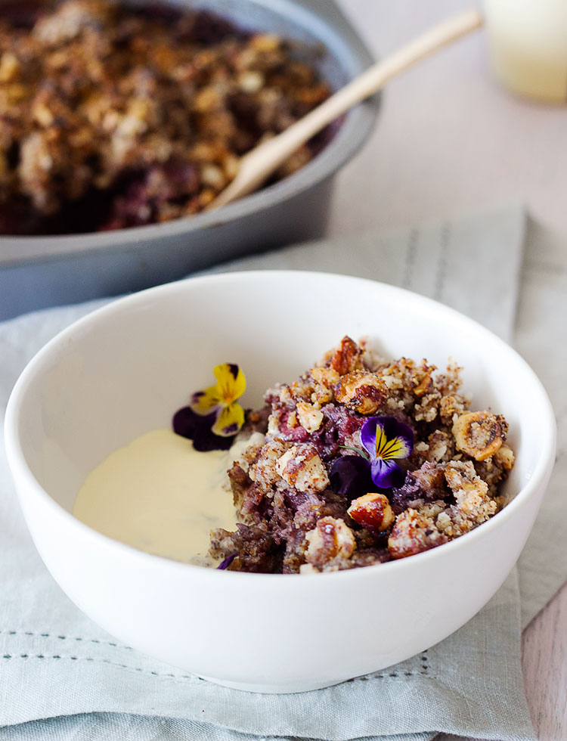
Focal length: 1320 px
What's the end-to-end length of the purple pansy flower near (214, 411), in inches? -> Somewhere around 1.1 inches.
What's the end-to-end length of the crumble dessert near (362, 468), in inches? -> Somewhere around 3.2 inches.
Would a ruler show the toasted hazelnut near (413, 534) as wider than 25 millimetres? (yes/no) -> No.
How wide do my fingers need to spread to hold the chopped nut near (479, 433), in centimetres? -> Approximately 1.4 centimetres.
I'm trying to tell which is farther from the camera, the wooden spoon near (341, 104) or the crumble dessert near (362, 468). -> The wooden spoon, I'd say.
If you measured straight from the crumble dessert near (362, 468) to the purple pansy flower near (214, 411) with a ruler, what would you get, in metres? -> Roughly 0.066 metres in a straight line.
